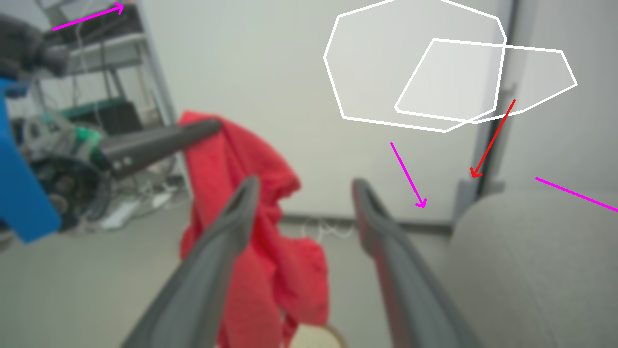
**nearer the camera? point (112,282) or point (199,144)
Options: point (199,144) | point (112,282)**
point (199,144)

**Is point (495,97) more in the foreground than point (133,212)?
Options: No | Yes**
Yes

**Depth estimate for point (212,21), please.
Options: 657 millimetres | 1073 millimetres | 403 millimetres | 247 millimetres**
657 millimetres

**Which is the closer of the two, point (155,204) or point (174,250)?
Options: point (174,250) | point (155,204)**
point (174,250)

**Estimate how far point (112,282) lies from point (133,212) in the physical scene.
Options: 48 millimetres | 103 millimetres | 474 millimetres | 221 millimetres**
474 millimetres

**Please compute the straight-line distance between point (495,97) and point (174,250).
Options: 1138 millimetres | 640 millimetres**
1138 millimetres

